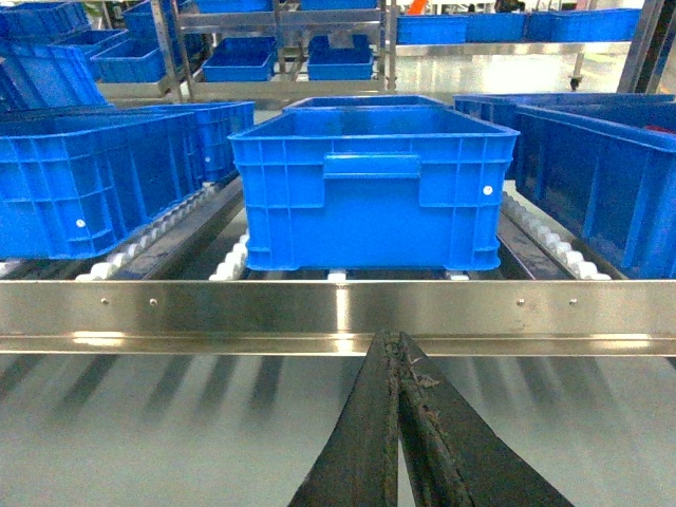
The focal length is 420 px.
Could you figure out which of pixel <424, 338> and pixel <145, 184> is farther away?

I think pixel <145, 184>.

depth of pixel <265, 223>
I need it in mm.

Around 498 mm.

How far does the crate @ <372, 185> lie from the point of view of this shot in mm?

462 mm or so.

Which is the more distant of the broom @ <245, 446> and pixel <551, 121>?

This photo doesn't show any broom.

